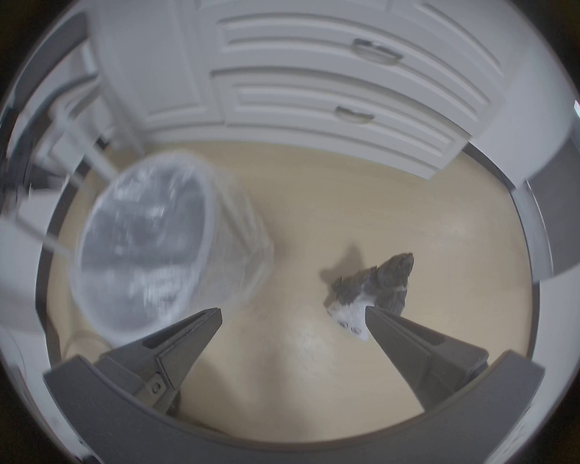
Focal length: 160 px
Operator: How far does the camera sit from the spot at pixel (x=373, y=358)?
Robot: 11.1 inches
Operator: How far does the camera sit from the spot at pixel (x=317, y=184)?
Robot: 17.9 inches
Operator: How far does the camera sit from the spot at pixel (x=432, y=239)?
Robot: 15.9 inches
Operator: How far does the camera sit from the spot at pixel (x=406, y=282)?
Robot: 8.2 inches
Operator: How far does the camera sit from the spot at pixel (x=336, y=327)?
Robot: 12.2 inches
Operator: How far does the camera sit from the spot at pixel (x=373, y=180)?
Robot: 18.6 inches
